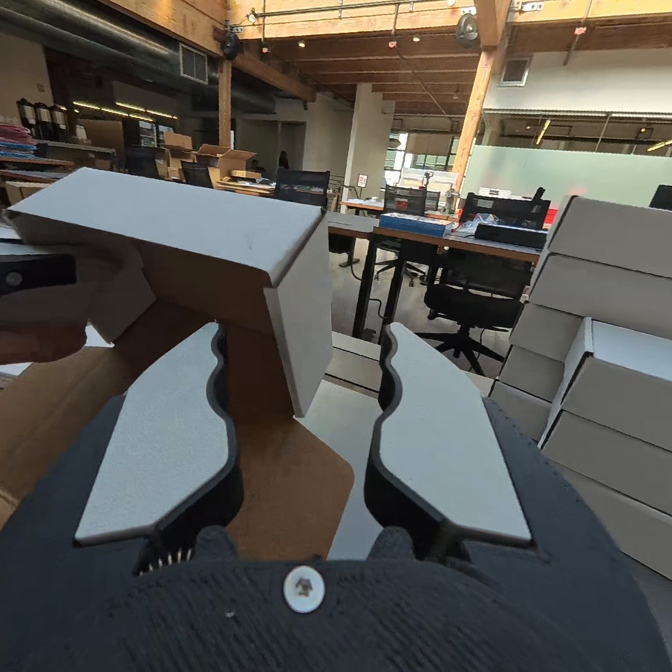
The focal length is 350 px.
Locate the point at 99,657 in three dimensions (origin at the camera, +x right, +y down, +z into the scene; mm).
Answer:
(-29, 40, 40)

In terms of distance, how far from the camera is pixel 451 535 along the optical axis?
2.47 inches

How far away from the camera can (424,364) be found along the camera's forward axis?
10.5cm

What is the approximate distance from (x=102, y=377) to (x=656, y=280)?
474mm

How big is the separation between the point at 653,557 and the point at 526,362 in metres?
0.20

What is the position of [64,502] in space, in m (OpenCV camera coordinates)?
(-0.051, 0.031, 0.060)

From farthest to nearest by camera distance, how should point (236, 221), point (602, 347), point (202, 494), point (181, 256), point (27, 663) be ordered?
point (602, 347) > point (181, 256) > point (236, 221) > point (202, 494) > point (27, 663)

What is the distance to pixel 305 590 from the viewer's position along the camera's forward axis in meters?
0.05

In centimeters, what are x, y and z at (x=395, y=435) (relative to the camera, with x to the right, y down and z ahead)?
(1.3, 2.3, 8.1)

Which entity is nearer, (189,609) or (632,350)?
(189,609)

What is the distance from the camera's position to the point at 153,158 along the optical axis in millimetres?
4837

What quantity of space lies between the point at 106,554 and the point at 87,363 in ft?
0.71

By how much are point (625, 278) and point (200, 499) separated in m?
0.43

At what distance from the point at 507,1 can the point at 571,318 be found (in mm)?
6332

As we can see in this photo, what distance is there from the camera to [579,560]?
60 millimetres

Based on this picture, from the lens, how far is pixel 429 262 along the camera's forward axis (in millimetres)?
1695

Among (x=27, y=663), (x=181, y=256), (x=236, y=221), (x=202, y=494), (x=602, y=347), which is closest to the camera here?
(x=27, y=663)

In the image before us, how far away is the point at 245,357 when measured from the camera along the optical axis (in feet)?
0.77

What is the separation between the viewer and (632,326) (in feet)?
1.22

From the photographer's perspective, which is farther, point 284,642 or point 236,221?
point 236,221

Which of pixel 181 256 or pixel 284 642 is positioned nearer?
pixel 284 642

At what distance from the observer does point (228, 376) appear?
0.737 ft

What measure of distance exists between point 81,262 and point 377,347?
1.700ft
